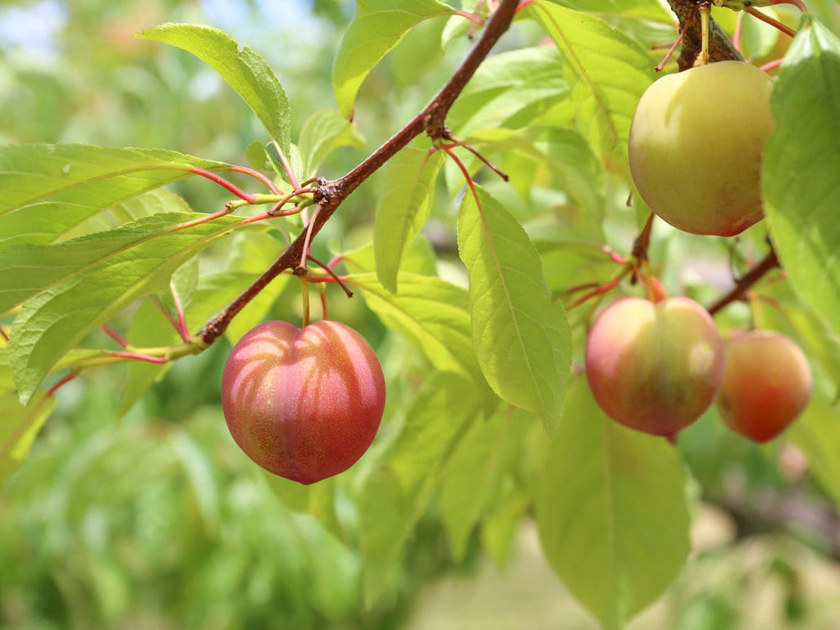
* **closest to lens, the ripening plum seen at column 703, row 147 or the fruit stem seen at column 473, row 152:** ripening plum
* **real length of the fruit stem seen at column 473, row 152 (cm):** 2.1
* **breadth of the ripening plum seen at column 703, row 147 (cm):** 4.0
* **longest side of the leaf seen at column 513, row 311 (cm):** 6.6
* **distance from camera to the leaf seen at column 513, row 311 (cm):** 35.1
